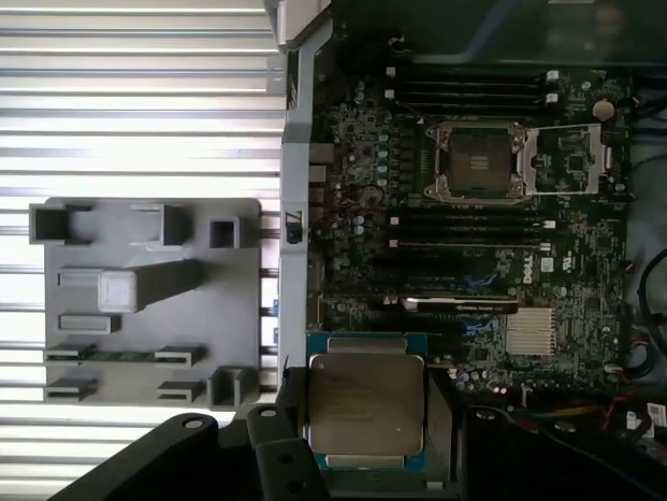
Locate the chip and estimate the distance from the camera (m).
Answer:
(366, 411), 0.157 m

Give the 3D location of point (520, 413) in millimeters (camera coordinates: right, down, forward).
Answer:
(176, 154, 397)

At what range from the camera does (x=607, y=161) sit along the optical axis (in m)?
0.364

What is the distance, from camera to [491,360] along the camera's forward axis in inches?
15.93

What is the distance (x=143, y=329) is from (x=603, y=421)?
43.1 cm

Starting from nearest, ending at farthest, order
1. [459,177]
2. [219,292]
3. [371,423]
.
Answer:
1. [371,423]
2. [459,177]
3. [219,292]

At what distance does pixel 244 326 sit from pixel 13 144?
0.988 feet

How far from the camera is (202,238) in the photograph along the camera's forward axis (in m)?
0.422

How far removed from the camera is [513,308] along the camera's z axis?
337 millimetres

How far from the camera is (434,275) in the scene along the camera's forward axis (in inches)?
15.88

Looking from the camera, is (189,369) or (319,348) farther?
(189,369)

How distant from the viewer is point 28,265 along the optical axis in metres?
0.434

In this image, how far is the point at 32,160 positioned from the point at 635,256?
2.021 ft

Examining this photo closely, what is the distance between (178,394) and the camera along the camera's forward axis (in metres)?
0.406

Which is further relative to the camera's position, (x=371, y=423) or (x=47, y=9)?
(x=47, y=9)

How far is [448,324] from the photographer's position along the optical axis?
1.328ft

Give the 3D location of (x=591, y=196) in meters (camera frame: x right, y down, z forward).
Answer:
(0.246, -0.052, 0.402)

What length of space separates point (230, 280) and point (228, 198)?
0.081 meters
